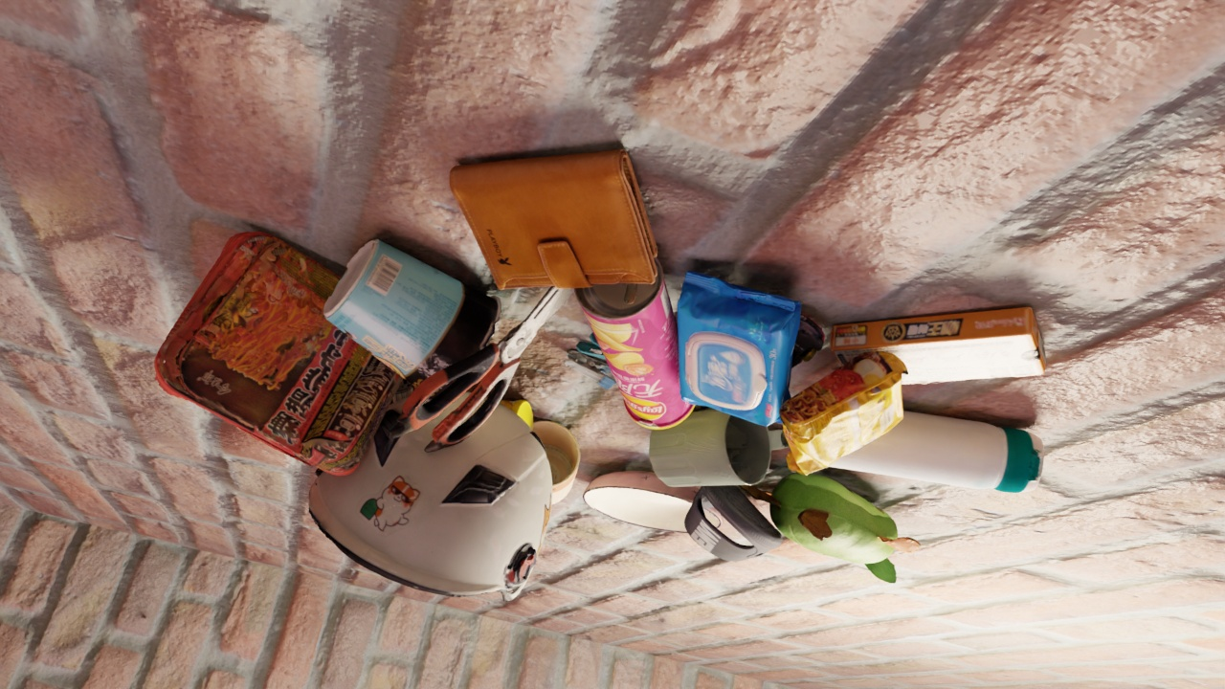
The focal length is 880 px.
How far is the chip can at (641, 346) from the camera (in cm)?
74.8
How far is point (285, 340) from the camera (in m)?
0.729
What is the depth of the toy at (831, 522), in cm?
106.0
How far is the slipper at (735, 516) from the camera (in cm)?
106.0
